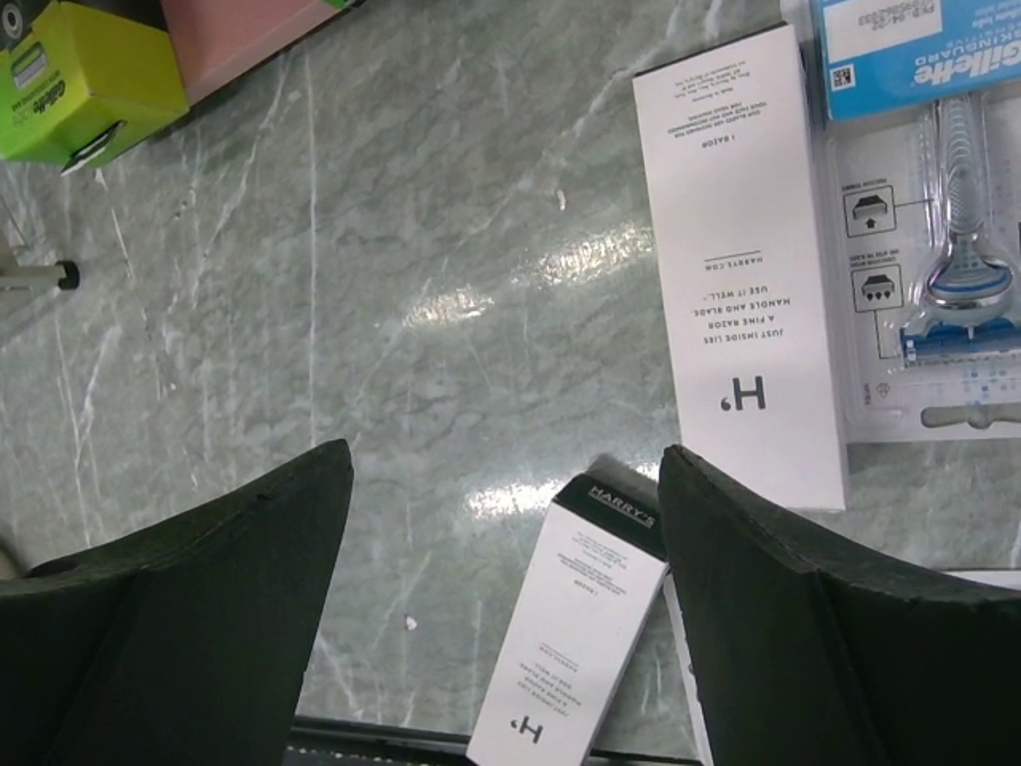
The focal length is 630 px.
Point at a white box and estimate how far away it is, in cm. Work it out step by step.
Pixel: (597, 570)
Edges: (514, 613), (630, 655)
Apparent size = √((630 − 514)² + (655 − 613)²) = 123 px
Real size ≈ 5.7 cm
Depth = focal length × real size / apparent size = 630 × 5.7 / 123 = 29.2 cm
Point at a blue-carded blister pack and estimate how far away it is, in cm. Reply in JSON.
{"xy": [895, 55], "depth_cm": 19.9}
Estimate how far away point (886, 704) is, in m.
0.058
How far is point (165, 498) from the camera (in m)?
0.484
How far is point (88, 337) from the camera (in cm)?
49.3
